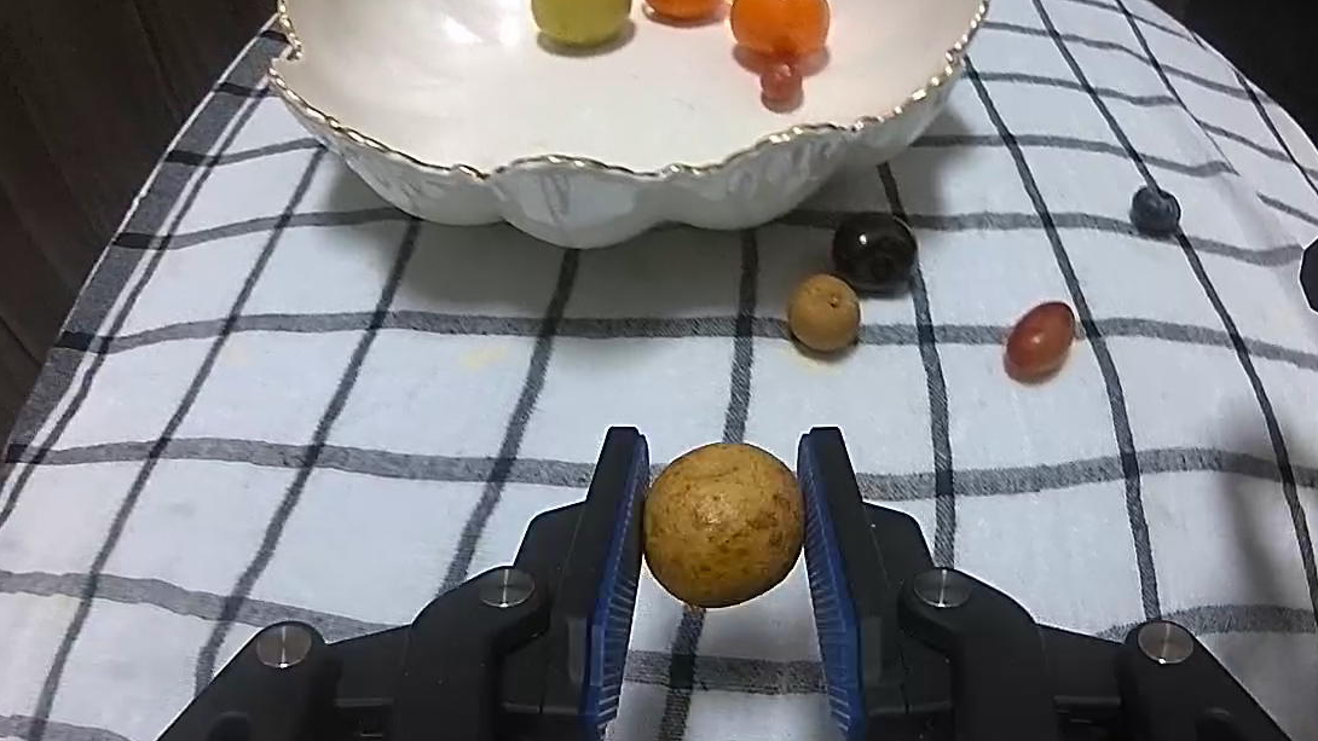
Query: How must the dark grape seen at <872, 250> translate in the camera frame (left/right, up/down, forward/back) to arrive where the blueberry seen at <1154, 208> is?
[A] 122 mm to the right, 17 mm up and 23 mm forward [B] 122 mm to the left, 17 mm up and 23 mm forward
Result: A
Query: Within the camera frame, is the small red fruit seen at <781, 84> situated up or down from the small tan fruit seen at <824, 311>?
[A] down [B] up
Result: B
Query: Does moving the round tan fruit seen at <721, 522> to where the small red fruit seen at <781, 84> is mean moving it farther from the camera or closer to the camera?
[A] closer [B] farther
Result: B
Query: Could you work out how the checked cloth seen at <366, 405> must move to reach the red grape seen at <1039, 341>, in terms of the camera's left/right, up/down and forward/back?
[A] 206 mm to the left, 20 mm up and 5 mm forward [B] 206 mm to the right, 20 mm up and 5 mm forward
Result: B
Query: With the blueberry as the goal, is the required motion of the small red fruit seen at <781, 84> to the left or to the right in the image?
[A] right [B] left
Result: A
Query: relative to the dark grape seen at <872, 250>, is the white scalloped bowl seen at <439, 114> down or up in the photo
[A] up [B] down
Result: A
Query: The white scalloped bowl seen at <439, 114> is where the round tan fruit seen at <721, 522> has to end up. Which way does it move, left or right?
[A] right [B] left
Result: B
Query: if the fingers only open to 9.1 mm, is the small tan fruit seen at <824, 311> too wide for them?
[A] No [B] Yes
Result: B
